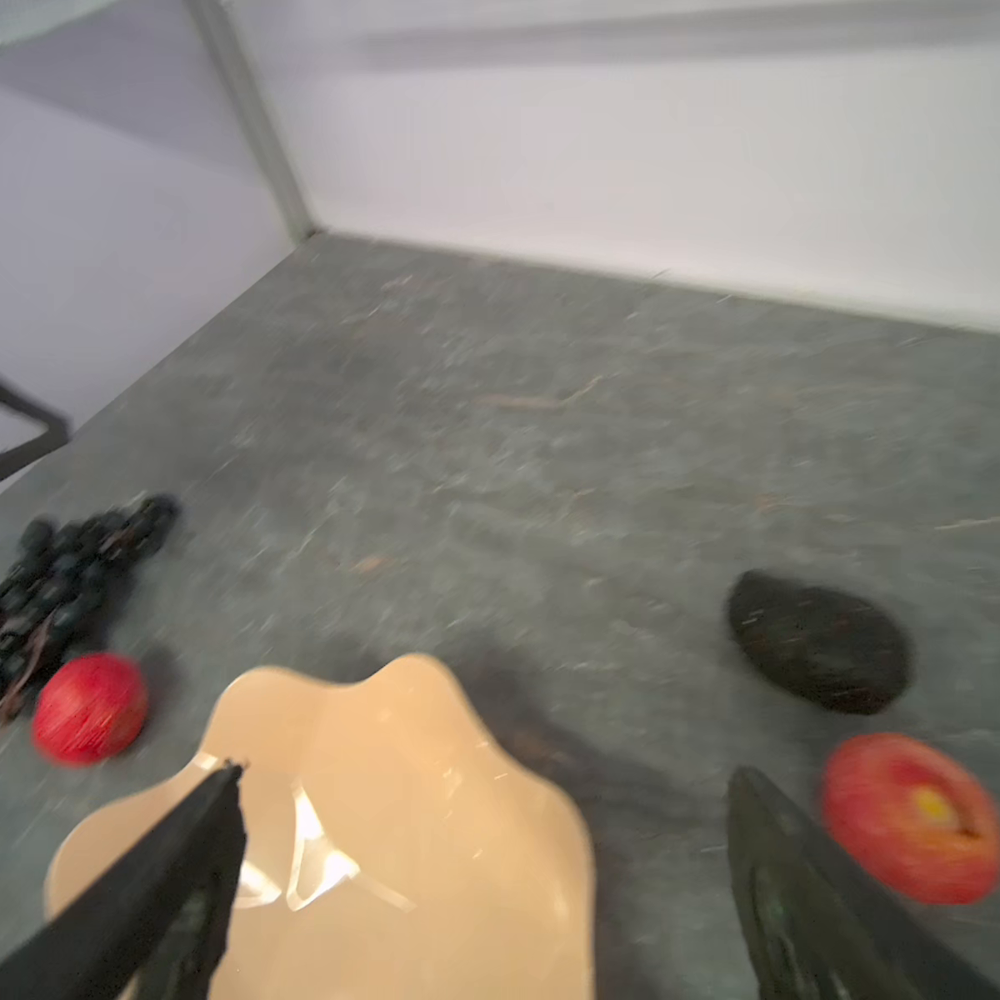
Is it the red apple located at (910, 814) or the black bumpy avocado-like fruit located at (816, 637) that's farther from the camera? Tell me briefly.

The black bumpy avocado-like fruit is deeper.

